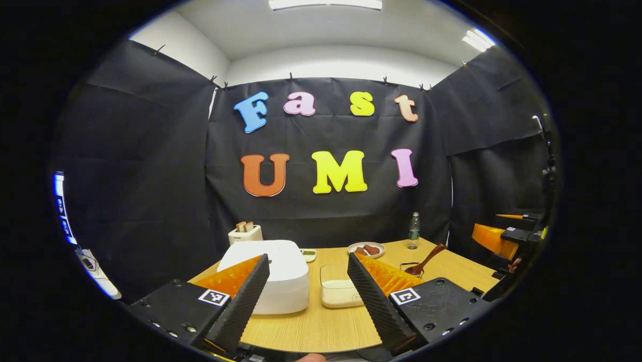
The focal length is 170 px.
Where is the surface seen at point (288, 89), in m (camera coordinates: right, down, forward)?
(-0.241, -0.809, 1.110)

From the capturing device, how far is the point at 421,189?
1079mm

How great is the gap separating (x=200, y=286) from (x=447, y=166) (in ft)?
4.896

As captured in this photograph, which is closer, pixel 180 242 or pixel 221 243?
pixel 180 242

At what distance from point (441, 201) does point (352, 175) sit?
0.764 meters

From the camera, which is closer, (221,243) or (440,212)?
(221,243)

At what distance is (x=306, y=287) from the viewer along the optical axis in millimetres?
334

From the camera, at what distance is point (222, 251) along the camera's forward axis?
36.95 inches

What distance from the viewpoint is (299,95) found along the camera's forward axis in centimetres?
110.6

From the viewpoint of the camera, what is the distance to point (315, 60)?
151.0 cm

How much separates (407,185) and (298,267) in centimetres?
97.2

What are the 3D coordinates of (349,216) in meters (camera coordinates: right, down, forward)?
(0.184, 0.258, 1.043)

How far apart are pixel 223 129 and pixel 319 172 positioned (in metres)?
0.792

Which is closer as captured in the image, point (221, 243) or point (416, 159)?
point (221, 243)

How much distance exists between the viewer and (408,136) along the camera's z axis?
111.1 cm

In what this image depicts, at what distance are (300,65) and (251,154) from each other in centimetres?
119.2

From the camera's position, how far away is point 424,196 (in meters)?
1.076

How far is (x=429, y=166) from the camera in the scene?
108.7cm

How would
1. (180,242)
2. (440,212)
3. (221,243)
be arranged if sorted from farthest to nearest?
(440,212) > (221,243) > (180,242)

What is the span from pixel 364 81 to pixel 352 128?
55.2cm

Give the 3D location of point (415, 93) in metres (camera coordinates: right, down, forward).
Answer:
(0.863, -0.887, 1.149)

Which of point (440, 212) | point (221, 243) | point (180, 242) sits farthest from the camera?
point (440, 212)

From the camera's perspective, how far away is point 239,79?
4.362ft
